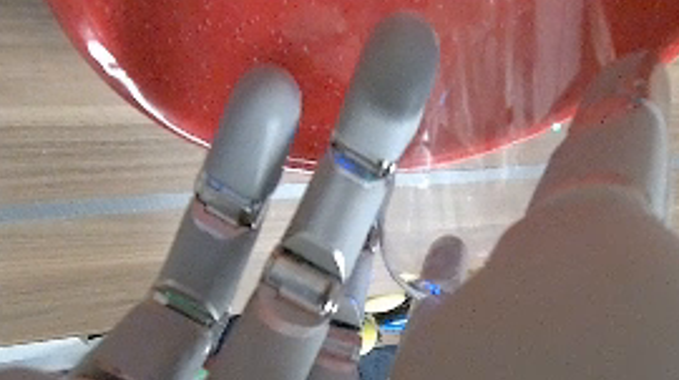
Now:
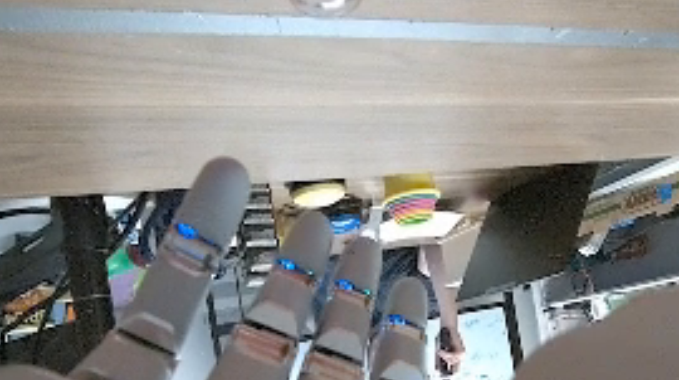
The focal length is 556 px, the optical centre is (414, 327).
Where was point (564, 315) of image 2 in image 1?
out of view
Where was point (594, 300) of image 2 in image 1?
hidden
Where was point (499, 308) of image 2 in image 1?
out of view
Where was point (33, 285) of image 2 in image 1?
out of view
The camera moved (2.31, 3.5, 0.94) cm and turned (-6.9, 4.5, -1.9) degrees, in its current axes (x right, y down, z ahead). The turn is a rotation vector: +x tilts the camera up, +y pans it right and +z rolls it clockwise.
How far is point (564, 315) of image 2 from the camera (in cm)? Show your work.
Same point in image 1: out of view, so can't triangulate
Depth by eye ≈ 247.5 cm
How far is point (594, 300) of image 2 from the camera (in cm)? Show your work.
Same point in image 1: hidden, so can't triangulate
Depth by eye ≈ 233.2 cm
